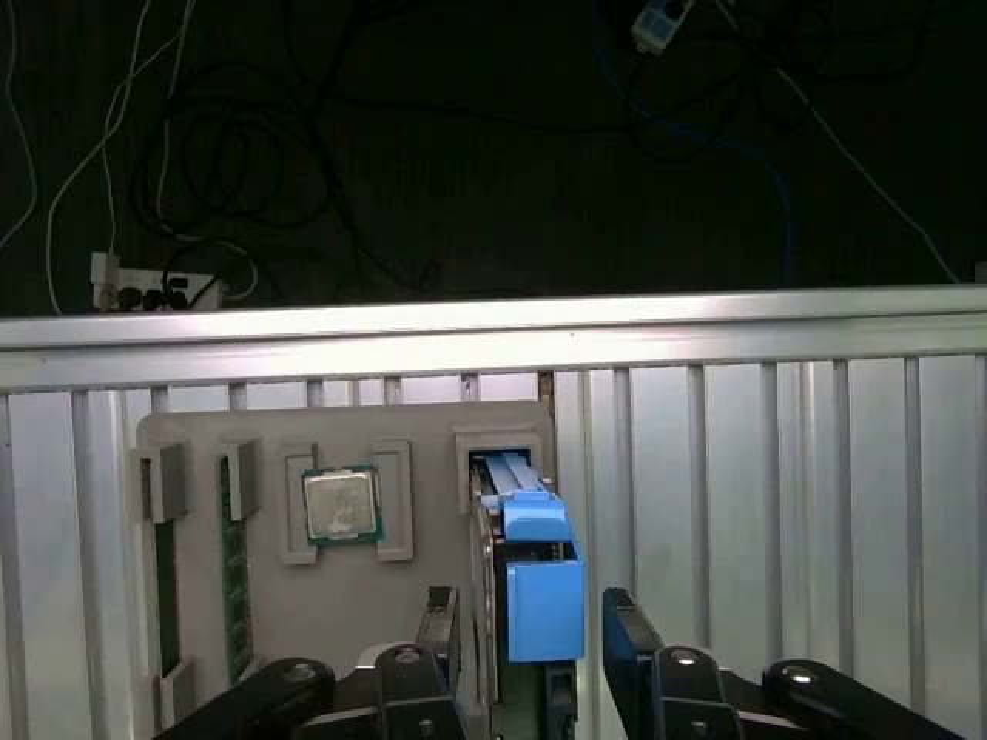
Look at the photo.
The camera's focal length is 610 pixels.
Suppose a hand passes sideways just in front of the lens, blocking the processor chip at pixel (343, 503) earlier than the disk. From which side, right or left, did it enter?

left

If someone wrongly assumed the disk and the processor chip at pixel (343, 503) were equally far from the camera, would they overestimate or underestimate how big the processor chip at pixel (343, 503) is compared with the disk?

underestimate

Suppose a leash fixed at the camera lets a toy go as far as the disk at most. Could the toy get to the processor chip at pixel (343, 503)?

no

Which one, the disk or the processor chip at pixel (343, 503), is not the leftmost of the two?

the disk

